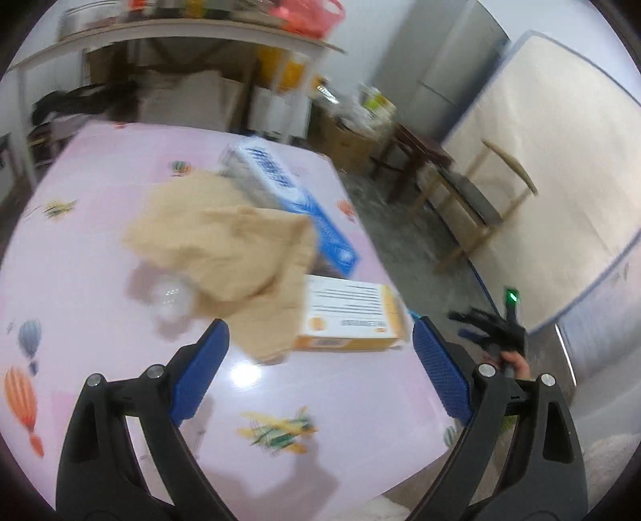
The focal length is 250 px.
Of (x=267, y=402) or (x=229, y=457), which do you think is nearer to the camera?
(x=229, y=457)

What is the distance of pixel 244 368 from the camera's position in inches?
8.25

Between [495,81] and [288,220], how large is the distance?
6.595 feet

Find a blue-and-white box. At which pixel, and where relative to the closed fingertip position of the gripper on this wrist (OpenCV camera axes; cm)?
[289,188], offset (-3.7, -11.1, 14.2)

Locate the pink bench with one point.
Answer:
(79, 248)

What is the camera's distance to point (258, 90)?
1262 millimetres

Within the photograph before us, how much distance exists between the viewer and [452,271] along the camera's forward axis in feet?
4.340

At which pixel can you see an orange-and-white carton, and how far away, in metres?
[352,317], 0.252 metres

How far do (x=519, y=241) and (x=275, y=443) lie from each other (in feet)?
5.175

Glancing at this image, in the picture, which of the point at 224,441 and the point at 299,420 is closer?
the point at 224,441

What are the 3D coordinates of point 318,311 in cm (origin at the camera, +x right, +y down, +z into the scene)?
(-0.3, 5.6, 24.3)

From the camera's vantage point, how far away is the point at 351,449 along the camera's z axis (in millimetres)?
188

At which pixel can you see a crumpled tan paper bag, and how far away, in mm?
[224,245], 210 mm

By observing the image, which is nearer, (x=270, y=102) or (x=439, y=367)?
(x=439, y=367)

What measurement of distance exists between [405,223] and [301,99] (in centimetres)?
100.5

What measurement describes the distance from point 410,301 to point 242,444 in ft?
3.257

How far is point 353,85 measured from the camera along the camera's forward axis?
5.830ft

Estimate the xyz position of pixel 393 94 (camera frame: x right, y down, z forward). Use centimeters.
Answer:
(55.0, -123.4, 153.6)

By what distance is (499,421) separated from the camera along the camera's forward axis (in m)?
0.043

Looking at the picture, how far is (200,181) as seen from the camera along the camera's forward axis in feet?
0.778

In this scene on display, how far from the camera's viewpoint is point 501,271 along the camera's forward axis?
1.233 m
